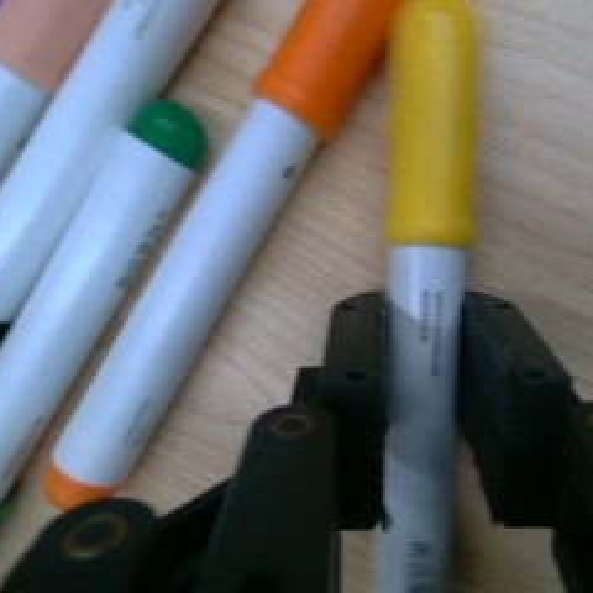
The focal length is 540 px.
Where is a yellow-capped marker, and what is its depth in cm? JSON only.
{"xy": [436, 28], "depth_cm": 9.5}
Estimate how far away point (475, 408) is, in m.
0.08
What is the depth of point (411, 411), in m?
0.08
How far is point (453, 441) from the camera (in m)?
0.09
